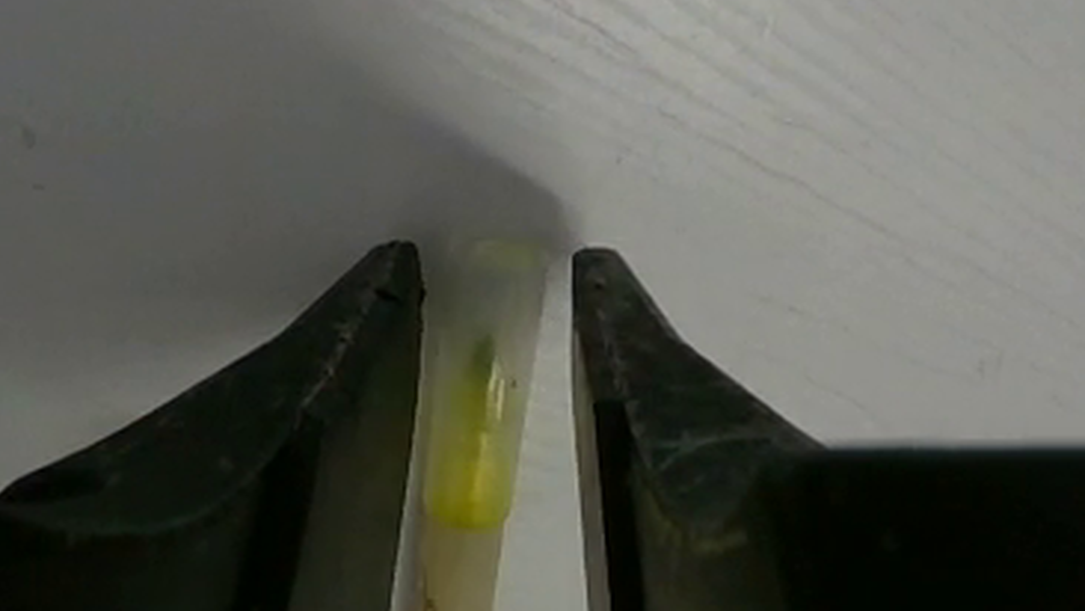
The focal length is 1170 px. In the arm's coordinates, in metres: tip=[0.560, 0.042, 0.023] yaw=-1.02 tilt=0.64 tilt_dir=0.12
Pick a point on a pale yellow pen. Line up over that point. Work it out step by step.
Pale yellow pen: pixel (472, 458)
Spot straight below the gripper: (488, 264)
Error right in the image ≈ -0.002 m
Error up in the image ≈ -0.028 m
Image right, in the arm's axes = (cos(yaw), sin(yaw)) = (cos(-1.02), sin(-1.02)) = (0.523, -0.852)
Image up, in the arm's axes = (-sin(yaw), cos(yaw)) = (0.852, 0.523)
Move = error right · image right + error up · image up = -0.002 · (0.523, -0.852) + (-0.028) · (0.852, 0.523) = (-0.025, -0.013) m
New position = tip + move = (0.560, 0.042) + (-0.025, -0.013) = (0.535, 0.029) m
Distance to move = √((-0.025)² + (-0.013)²) = 0.028 m
Lined up to begin with (within 0.02 m)? 0.028 ≥ 0.02, so no
